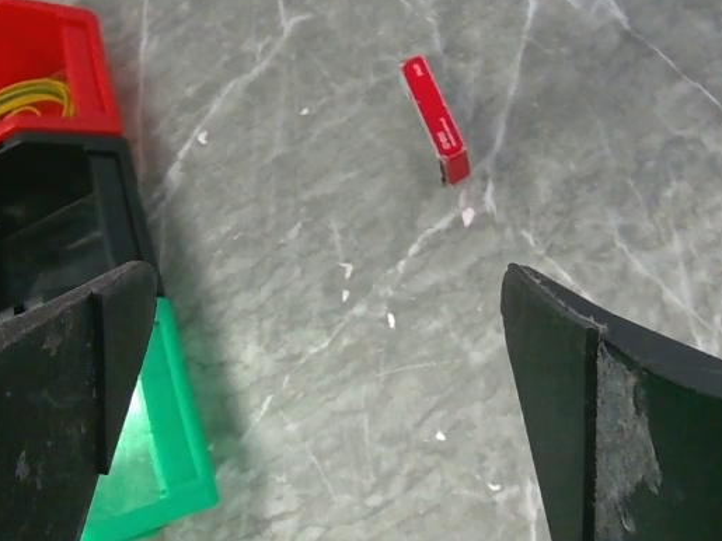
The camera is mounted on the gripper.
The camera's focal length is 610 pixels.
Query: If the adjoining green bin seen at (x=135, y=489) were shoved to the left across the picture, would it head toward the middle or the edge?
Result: the edge
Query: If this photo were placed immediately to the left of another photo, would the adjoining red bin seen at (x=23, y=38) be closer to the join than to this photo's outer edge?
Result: no
